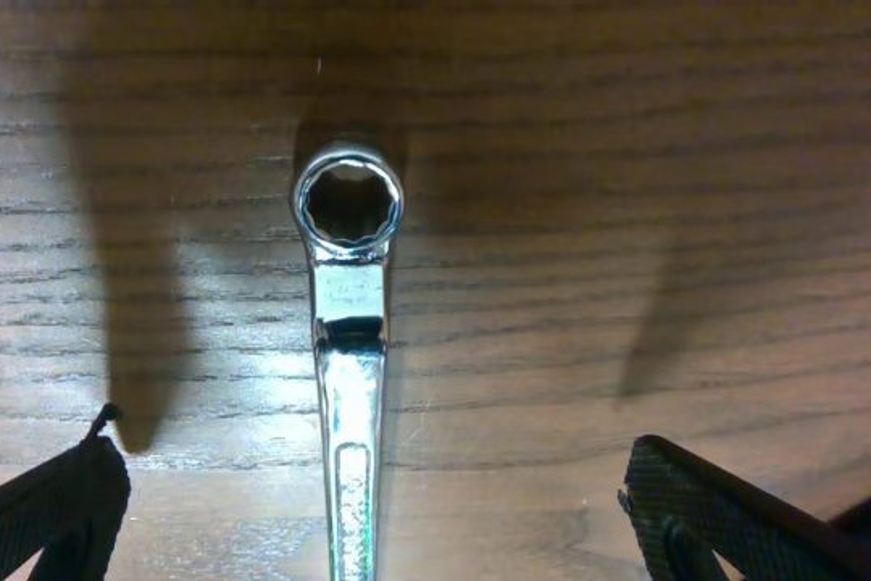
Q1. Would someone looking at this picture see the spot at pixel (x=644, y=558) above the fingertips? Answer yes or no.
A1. no

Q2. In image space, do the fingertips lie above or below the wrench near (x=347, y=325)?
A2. below

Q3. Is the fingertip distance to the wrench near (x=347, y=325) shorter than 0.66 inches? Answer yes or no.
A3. no

